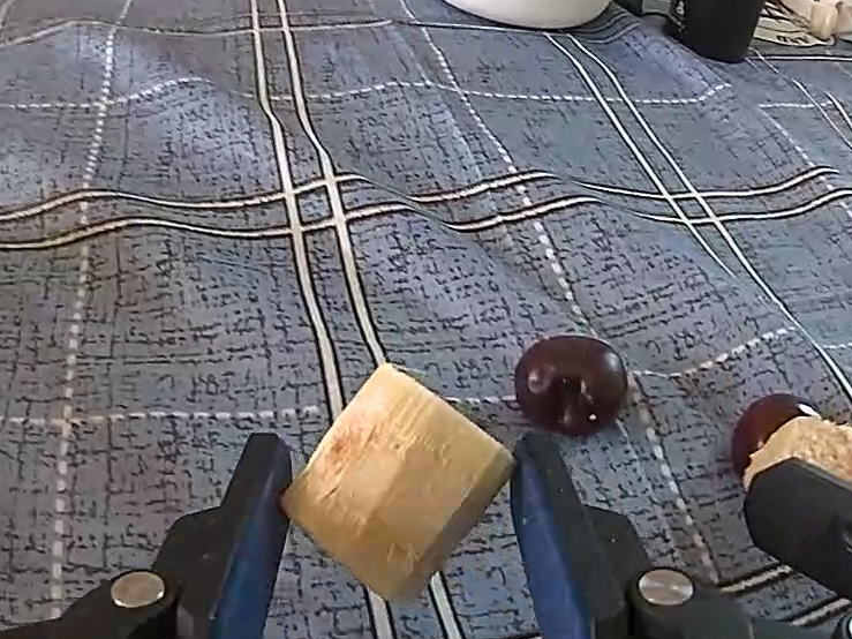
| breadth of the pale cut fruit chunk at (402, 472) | 3 centimeters |
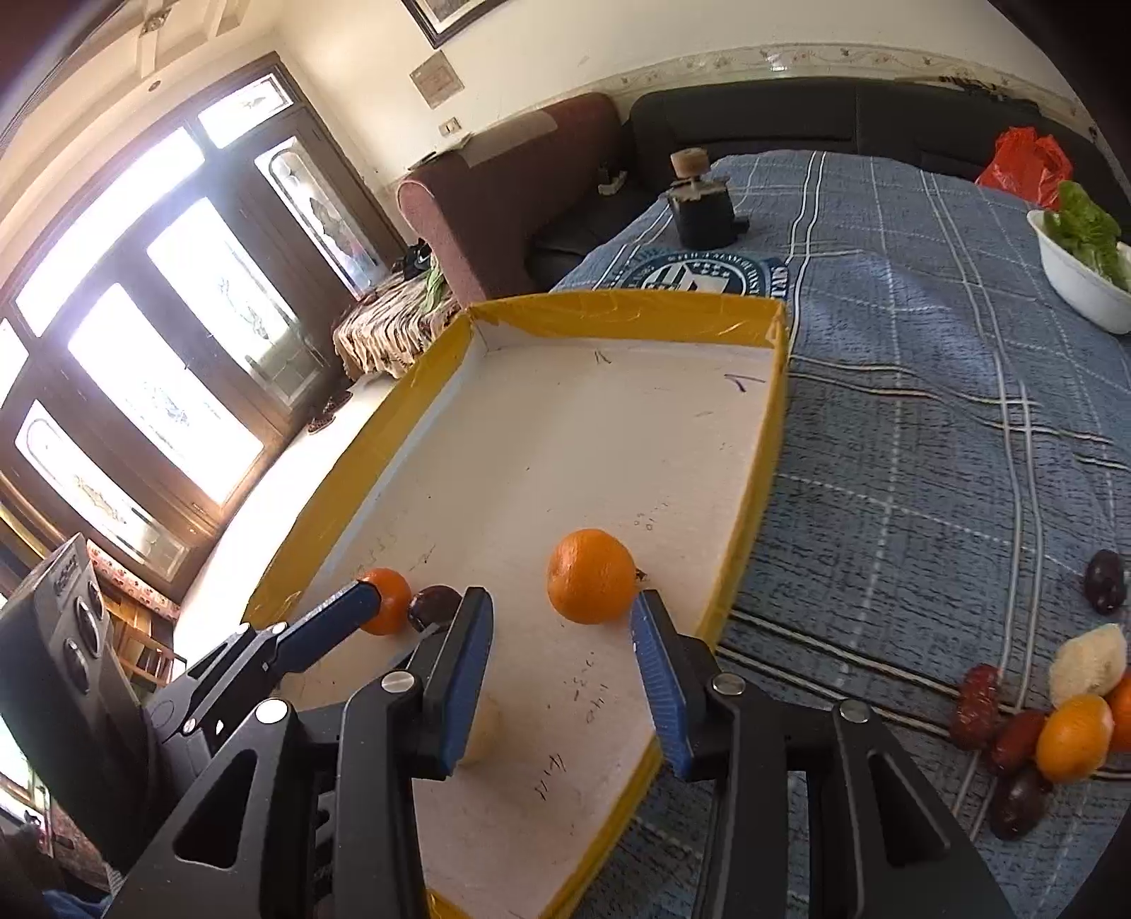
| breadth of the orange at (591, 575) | 3 centimeters |
